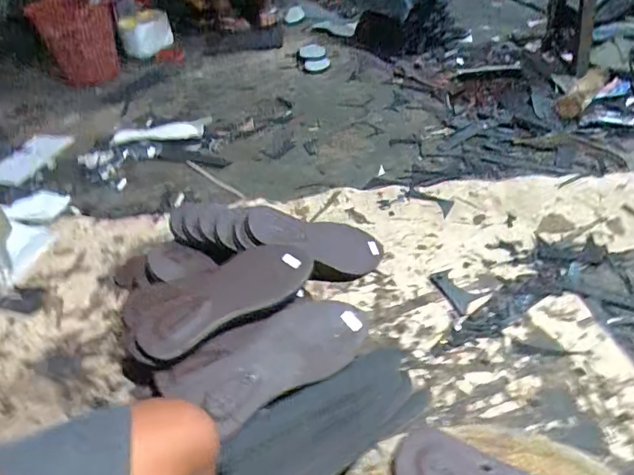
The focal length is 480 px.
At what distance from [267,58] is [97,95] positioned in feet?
2.064

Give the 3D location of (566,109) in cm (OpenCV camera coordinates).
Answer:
(61.7, -31.5, 118.0)

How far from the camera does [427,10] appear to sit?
1811mm

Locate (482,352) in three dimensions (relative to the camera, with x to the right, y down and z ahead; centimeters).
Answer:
(22.6, 15.7, 65.1)

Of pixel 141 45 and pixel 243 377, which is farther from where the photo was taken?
pixel 141 45

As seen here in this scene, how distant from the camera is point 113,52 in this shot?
53.67 inches

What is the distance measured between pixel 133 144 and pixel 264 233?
712 millimetres

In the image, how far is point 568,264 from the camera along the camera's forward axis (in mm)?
766

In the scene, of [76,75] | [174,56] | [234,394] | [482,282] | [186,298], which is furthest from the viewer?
[76,75]

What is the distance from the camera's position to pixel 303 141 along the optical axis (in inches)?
50.05

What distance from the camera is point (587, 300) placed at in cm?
71.0

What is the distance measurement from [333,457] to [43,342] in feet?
1.606

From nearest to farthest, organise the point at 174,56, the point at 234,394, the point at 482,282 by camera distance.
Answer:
the point at 234,394 → the point at 482,282 → the point at 174,56

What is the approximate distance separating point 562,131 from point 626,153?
0.142 meters

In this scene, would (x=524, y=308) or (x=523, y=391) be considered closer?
(x=523, y=391)

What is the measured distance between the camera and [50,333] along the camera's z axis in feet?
2.422

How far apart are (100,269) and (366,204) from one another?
508 mm

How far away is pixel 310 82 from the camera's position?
160.6 centimetres

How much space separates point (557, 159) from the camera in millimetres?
1024

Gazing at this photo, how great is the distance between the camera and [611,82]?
4.171 feet

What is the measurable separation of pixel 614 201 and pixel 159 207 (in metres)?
0.888

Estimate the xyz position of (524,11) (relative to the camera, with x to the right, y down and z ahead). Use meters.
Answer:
(0.881, -0.960, 2.032)

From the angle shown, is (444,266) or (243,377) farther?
(444,266)
